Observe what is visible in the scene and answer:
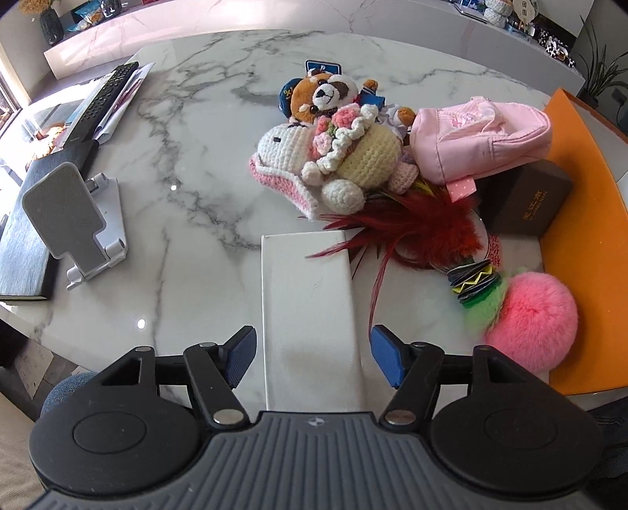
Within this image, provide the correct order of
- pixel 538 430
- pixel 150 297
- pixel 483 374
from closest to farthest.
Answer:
pixel 538 430, pixel 483 374, pixel 150 297

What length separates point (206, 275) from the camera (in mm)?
217

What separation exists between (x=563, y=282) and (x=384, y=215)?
0.599 feet

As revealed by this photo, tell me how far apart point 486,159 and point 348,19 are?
133.4 cm

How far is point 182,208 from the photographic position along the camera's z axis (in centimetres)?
24.1

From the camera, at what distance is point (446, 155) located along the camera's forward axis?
181mm

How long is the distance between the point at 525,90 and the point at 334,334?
1.909 feet

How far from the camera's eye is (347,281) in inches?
7.40

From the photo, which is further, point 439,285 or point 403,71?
point 403,71

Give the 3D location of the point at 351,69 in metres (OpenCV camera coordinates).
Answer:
(0.050, -0.270, 0.343)

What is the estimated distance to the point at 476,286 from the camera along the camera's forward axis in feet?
0.605

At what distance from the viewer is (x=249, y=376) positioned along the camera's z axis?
0.620 feet

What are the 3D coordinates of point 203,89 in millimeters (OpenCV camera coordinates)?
(-148, -230, 320)

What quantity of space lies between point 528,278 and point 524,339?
0.148ft

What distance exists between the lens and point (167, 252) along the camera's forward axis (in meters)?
0.224

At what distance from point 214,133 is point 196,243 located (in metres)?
0.134

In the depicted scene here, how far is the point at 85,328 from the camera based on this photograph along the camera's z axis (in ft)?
0.634

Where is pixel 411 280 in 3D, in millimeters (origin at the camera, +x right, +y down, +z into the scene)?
(75, 14, 221)

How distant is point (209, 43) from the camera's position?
386 mm

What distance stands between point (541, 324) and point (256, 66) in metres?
0.439

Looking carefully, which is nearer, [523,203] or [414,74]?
[523,203]

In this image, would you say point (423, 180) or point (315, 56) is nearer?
point (423, 180)

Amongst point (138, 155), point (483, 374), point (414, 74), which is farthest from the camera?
point (414, 74)
